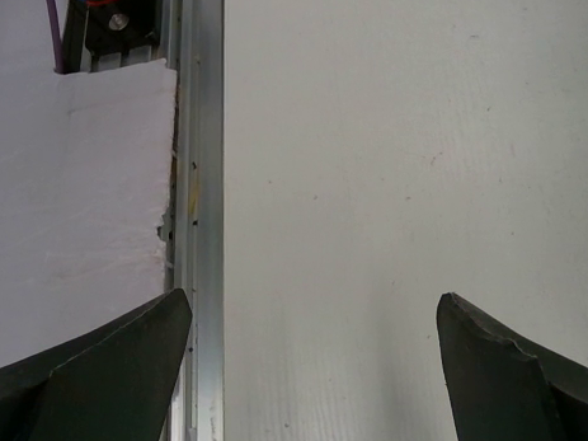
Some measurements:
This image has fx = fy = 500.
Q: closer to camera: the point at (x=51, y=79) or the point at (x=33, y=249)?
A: Going with the point at (x=33, y=249).
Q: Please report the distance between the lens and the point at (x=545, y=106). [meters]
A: Looks like 0.340 metres.
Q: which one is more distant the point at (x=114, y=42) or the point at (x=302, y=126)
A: That would be the point at (x=114, y=42).
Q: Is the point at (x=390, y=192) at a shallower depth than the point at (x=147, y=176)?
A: Yes
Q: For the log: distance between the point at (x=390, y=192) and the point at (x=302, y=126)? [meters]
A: Approximately 0.089 metres.
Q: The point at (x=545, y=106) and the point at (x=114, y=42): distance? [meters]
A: I'd say 0.369 metres.
